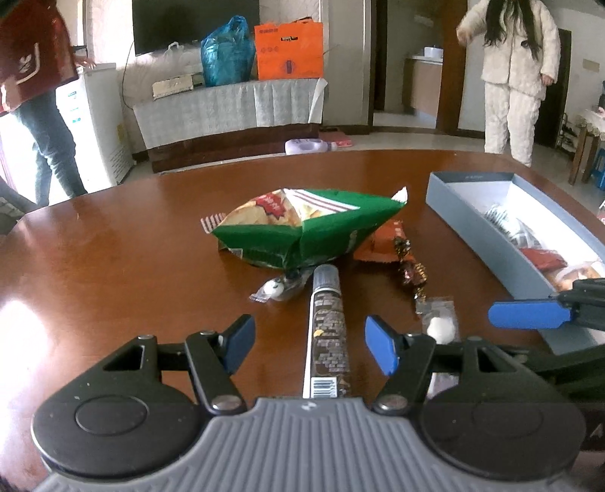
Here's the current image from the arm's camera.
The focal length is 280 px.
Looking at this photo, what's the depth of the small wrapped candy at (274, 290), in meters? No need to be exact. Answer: 0.21m from the camera.
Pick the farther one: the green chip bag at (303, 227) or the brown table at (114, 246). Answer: The brown table is more distant.
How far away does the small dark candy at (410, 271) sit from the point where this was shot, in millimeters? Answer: Looks like 220mm.
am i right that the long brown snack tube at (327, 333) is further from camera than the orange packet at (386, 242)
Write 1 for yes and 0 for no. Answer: 0
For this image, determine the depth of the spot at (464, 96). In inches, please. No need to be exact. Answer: Roughly 87in.
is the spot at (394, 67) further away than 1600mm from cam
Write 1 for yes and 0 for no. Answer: 1
